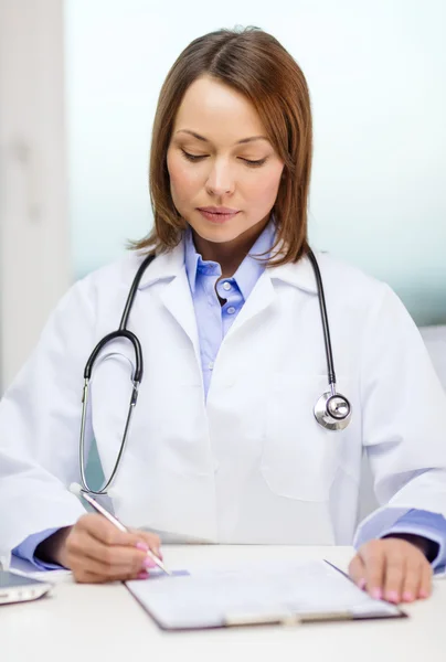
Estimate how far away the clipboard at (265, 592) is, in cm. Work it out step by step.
Edges: (153, 620), (398, 606)
Actual size ≈ 21.8 cm
Size in the image = √((398 − 153)² + (620 − 606)²) = 245 px
Focal length ≈ 1580 px
Distance = focal length × actual size / size in the image = 1580 × 21.8 / 245 = 140.6 cm
